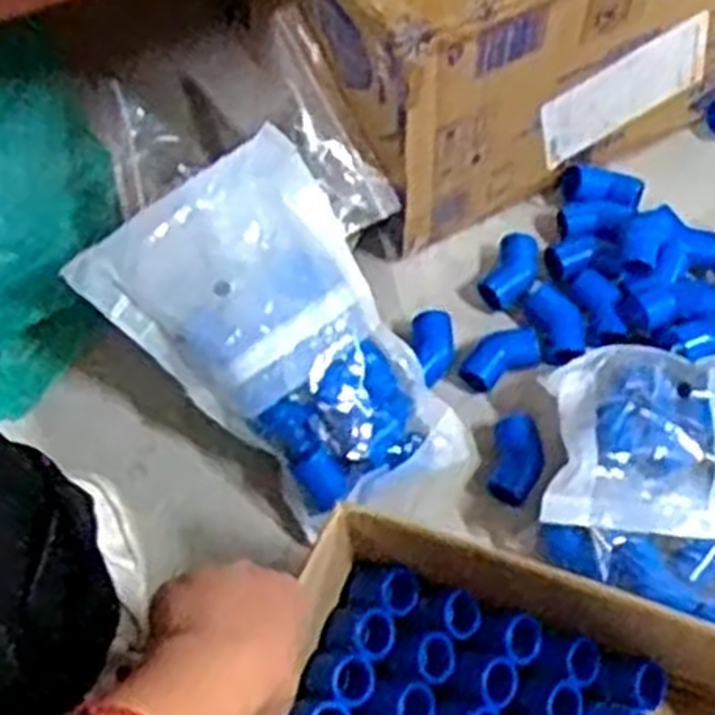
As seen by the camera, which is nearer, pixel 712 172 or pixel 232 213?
pixel 232 213

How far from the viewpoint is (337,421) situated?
653 millimetres

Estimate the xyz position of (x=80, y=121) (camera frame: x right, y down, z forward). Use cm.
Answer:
(-17.6, -15.1, 71.8)

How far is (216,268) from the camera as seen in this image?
65.6cm

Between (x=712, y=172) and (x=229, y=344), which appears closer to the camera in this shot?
(x=229, y=344)

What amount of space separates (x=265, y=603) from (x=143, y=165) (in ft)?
1.094

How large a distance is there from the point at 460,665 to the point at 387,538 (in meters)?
0.097

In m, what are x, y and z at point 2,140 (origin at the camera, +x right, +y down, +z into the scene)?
(-0.216, -0.133, 0.691)

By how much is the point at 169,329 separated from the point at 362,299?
116 millimetres

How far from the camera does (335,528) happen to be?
55.8 cm

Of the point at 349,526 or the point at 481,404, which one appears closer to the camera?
the point at 349,526

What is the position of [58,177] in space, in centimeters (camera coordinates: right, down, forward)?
(-18.7, -11.4, 71.1)

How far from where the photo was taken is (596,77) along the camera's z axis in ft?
2.289

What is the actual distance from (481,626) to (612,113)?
1.175 feet

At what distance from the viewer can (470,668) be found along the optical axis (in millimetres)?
607

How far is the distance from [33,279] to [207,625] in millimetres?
350

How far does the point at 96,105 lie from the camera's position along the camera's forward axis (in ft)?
2.336

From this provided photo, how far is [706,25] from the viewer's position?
708 millimetres

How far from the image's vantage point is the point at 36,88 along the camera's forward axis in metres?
0.711

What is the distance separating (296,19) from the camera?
2.162 ft

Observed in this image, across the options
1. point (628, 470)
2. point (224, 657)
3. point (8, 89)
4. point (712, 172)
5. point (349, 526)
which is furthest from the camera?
point (712, 172)

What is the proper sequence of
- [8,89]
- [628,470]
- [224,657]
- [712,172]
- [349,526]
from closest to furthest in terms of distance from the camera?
[224,657] → [349,526] → [628,470] → [8,89] → [712,172]

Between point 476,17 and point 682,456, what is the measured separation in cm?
27.6
